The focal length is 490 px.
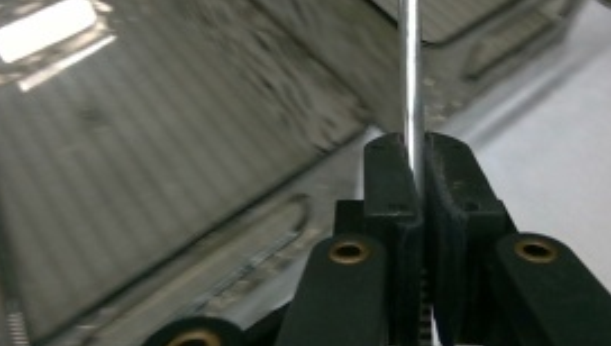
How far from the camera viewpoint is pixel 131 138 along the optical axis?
0.260 metres

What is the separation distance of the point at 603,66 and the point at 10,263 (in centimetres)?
33.0

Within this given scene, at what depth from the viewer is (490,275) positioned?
71 millimetres

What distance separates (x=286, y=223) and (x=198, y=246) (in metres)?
0.042

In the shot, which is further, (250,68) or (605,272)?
(250,68)

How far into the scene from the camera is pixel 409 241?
7.8 centimetres

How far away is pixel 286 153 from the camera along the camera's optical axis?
251 mm

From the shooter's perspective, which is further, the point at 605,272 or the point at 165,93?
the point at 165,93

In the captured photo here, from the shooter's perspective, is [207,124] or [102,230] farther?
[207,124]

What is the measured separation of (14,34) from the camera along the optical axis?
30.0 centimetres

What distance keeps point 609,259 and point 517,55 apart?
0.115 metres

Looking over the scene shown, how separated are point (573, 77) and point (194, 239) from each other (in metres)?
0.242

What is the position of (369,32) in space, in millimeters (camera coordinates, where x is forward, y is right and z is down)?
(214, 29, -63)

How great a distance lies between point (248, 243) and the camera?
17.8 centimetres

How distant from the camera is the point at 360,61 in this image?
23.6 cm

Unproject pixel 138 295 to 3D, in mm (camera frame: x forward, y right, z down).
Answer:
(148, -46, 34)

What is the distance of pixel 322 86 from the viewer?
0.195m
